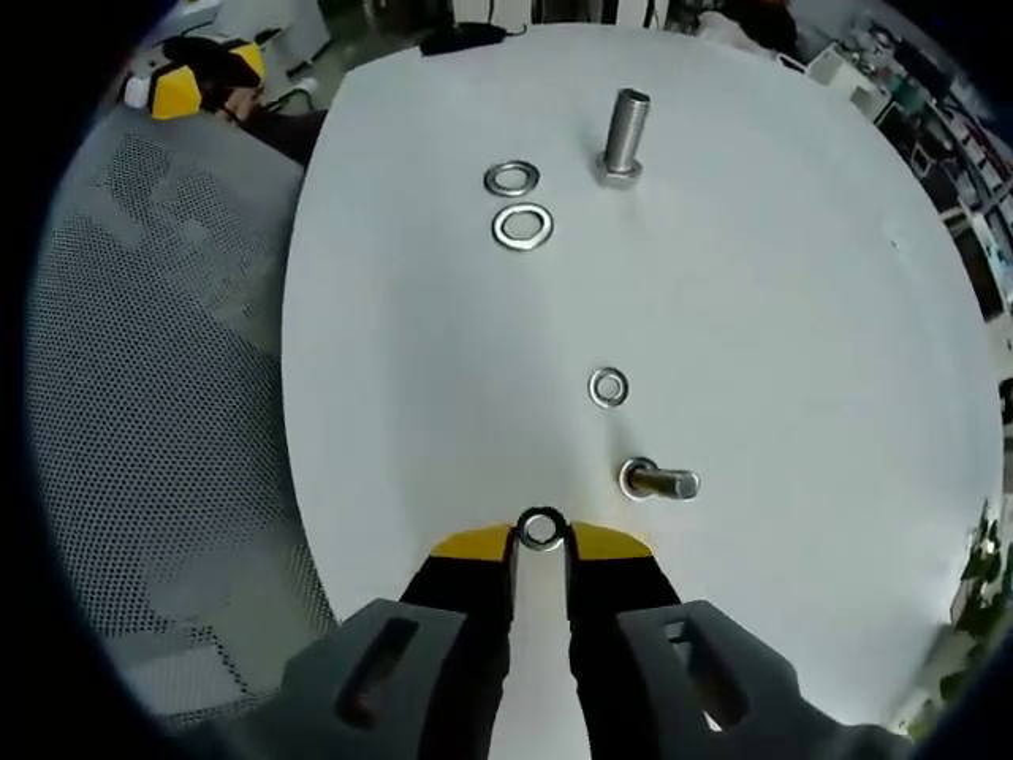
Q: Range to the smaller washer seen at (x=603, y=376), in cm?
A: About 16.2 cm
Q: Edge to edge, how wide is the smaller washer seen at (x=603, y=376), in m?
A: About 0.021 m
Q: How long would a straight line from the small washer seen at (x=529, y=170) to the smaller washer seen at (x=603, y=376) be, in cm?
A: About 14.8 cm
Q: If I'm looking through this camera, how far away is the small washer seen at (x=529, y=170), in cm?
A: About 19.5 cm
